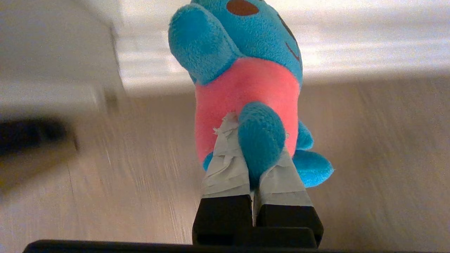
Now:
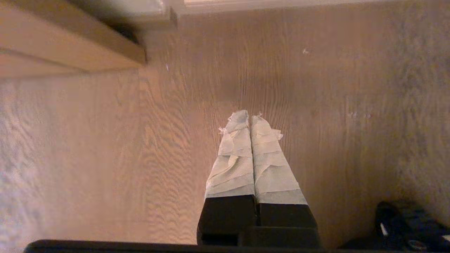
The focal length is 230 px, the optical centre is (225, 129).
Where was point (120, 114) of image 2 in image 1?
[47, 221]
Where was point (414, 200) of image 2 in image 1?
out of view
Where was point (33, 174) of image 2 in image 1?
out of view
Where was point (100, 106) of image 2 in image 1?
[15, 215]
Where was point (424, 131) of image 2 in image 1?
[388, 203]
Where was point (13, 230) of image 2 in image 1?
out of view
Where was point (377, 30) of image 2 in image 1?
[347, 107]
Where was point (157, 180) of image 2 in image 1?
out of view
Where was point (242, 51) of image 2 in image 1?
hidden
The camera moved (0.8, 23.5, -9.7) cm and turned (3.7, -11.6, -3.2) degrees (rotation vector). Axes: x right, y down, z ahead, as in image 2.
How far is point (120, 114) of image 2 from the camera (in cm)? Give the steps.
Match in image 1: (47, 221)
Lens distortion: small
With the camera's turn undone = (47, 221) rotated by (-3.7, 11.6, 3.2) degrees = (104, 218)
Parallax in y = 218 - 114 = 104 px
Pixels from centre = 218 - 129 = 89 px
Depth = (focal length * move down - pixels from centre * move ahead) / parallax = (230 * 23.5 - 89 * (-9.7)) / 104 = (5405 - (-863.3)) / 104 = 6268.3 / 104 = 60.3 cm
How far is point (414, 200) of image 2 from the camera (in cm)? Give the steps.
Match in image 1: out of view, so can't triangulate
Depth: about 56.4 cm
